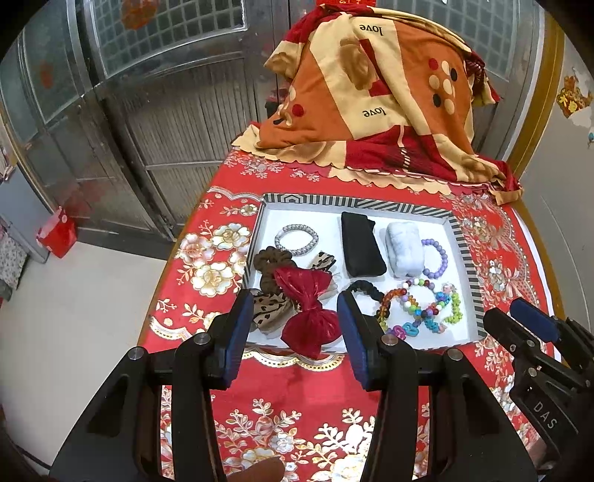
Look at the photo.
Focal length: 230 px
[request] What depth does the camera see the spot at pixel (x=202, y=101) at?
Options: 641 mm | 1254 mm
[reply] 641 mm
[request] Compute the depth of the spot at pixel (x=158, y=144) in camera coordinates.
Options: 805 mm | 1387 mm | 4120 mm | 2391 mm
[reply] 805 mm
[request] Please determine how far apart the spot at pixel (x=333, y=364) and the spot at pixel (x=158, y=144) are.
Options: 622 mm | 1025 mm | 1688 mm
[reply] 1025 mm
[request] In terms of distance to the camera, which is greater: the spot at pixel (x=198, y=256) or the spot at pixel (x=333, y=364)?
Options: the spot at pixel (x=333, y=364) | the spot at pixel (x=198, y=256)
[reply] the spot at pixel (x=198, y=256)
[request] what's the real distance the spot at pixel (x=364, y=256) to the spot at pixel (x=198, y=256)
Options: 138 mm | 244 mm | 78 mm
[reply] 244 mm
